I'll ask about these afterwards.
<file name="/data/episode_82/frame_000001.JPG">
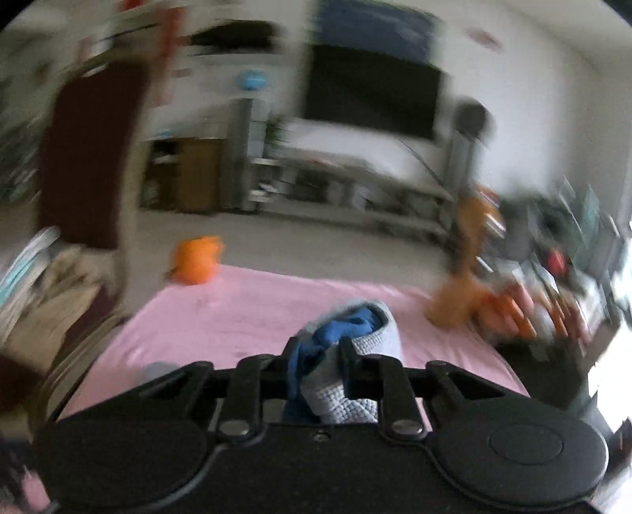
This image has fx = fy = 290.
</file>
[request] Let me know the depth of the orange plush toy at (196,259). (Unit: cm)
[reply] 53 centimetres
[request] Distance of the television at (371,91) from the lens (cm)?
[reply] 202 centimetres
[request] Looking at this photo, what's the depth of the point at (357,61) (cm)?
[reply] 192 centimetres
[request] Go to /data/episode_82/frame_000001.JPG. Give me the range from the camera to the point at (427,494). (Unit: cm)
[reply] 4 centimetres
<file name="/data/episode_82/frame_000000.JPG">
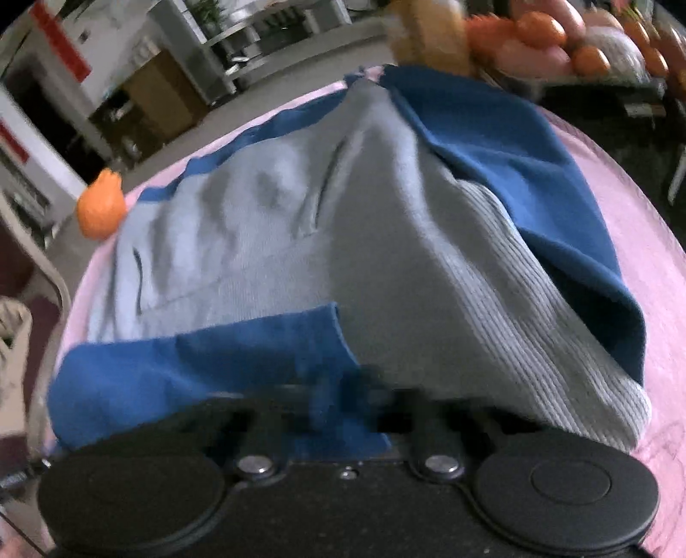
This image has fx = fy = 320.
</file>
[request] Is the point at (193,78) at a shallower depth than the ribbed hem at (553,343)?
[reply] no
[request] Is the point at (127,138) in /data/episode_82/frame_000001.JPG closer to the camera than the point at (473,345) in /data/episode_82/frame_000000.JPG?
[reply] no
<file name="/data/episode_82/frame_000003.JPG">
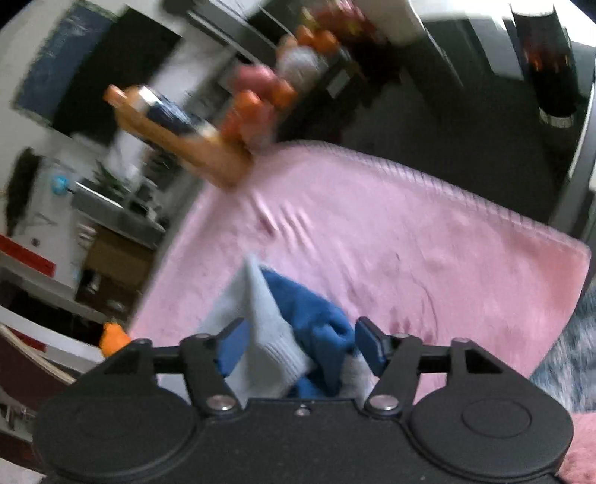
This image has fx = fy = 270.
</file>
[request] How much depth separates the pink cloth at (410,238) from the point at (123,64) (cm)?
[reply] 126 centimetres
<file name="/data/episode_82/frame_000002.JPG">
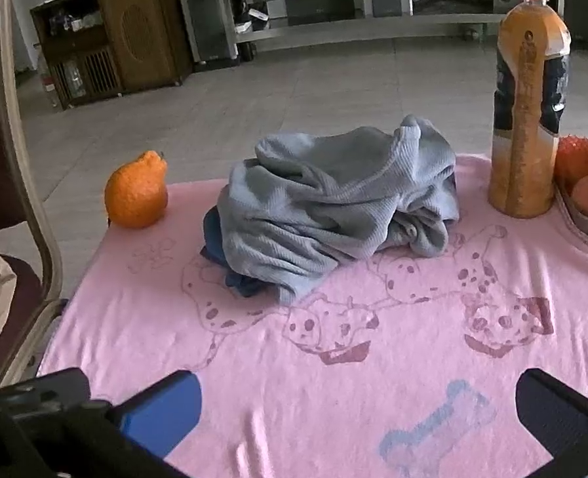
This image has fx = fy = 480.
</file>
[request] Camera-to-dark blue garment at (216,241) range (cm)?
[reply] 57 centimetres
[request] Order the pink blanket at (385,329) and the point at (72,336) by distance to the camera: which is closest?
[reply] the pink blanket at (385,329)
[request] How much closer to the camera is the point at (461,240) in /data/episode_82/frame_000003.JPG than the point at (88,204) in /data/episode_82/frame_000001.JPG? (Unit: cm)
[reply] 27 centimetres
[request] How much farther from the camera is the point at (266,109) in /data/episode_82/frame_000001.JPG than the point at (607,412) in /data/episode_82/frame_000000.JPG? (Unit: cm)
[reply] 204 centimetres
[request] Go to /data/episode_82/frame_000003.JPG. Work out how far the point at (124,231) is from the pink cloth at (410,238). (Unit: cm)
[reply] 251 centimetres
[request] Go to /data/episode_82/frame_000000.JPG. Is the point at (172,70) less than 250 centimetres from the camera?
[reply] yes
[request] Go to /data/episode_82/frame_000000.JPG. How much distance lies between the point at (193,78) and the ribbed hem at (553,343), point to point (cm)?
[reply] 239 centimetres
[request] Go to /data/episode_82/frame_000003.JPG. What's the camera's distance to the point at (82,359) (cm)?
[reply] 258 centimetres
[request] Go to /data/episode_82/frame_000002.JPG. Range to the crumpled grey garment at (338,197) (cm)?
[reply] 51 centimetres
